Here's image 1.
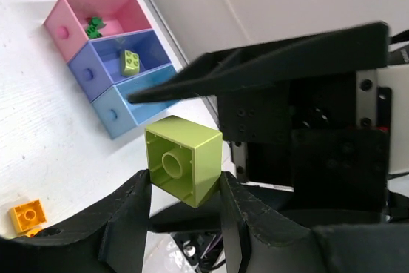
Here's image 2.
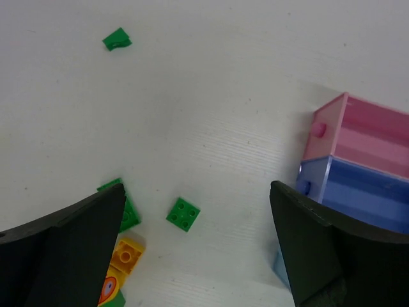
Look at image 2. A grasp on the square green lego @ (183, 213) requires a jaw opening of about 1.2 in.
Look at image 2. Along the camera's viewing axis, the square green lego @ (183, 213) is 12.4 in out.
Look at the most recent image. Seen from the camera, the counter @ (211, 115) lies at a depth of 13.5 in.
